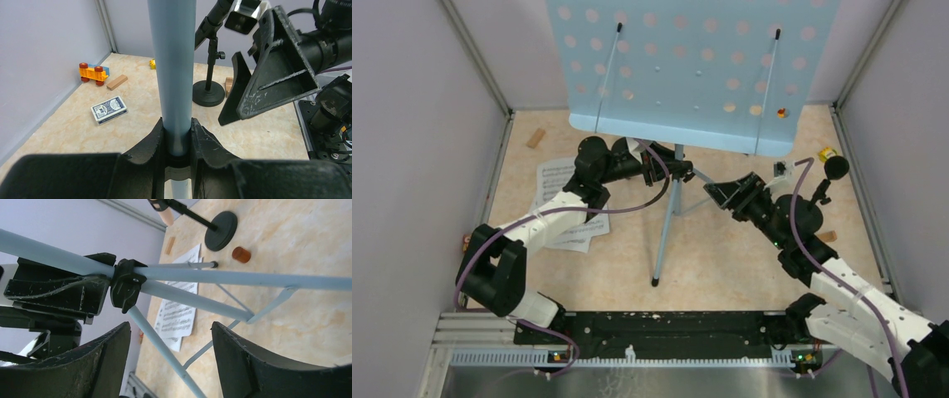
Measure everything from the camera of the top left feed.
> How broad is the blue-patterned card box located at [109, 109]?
About 0.090 m
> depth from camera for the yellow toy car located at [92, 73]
About 0.609 m
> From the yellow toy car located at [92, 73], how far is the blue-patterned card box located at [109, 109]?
About 0.179 m
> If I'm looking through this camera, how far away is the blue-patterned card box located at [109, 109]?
About 0.516 m
